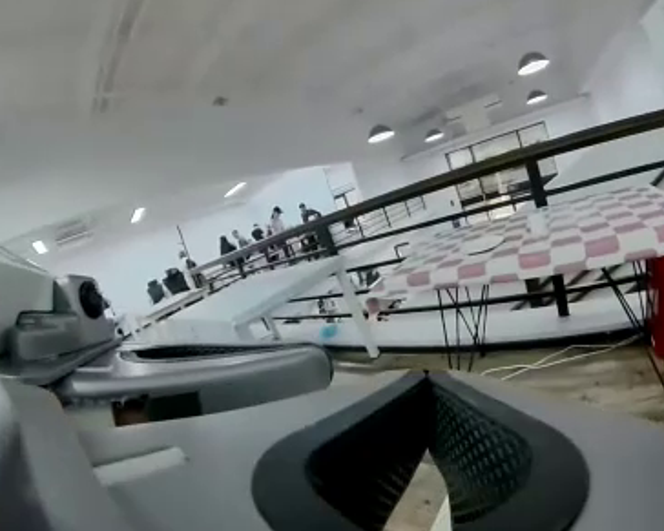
The camera sees the checked table at (559, 238) at a depth of 0.57 m.
The camera sees the spot at pixel (247, 75) at a depth of 3.58 m.
The camera sees the spot at pixel (602, 400) at a depth of 0.67 m.
The camera sees the spot at pixel (336, 8) at a depth of 2.62 m.
The camera sees the spot at pixel (225, 84) at a depth of 3.63 m.
The camera sees the spot at pixel (292, 280) at a depth of 1.56 m.
The checked table at (559, 238) and the spot at pixel (247, 75) sit about 4.42 m from each other.
